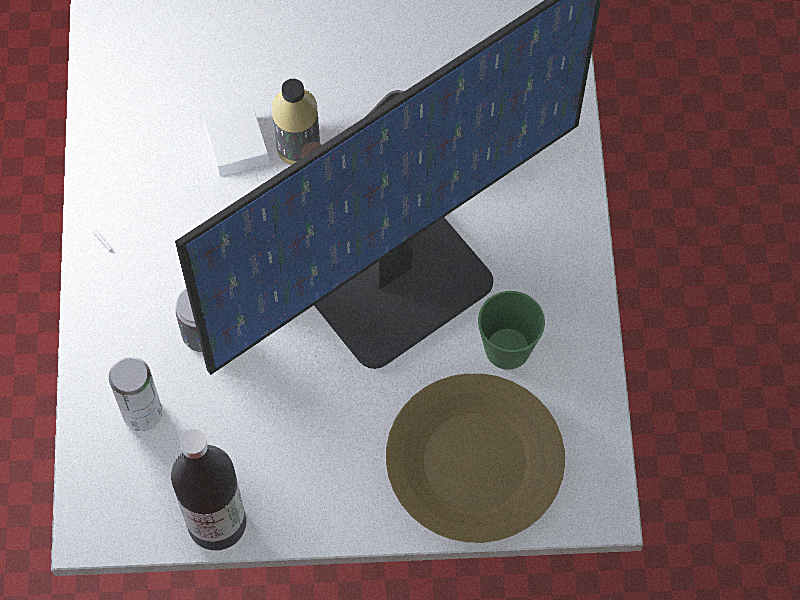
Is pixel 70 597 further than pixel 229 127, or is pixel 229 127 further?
pixel 70 597

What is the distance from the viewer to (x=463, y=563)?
3.259m

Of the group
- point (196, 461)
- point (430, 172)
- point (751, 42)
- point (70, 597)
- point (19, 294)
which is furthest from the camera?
point (751, 42)

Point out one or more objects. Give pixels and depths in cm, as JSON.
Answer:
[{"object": "bottle", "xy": [294, 120], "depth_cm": 245.6}, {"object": "cup", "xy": [510, 328], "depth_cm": 245.5}]

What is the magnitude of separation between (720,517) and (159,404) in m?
1.303

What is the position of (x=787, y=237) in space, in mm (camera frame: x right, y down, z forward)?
(745, -120, 3527)

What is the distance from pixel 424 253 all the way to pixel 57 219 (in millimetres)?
1259

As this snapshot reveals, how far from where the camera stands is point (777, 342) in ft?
11.275

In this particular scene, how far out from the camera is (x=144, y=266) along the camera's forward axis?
2498 mm

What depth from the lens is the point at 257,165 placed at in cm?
255.8

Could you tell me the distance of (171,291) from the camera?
2.482 metres

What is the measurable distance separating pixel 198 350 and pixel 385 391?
0.254 meters

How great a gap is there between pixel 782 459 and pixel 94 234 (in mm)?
1440

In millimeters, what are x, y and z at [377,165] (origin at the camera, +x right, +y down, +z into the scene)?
(-26, -156, 2130)

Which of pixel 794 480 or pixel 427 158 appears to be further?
pixel 794 480

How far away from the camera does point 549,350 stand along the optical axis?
8.029ft

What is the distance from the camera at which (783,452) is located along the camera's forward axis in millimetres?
3346

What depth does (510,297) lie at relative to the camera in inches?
94.15
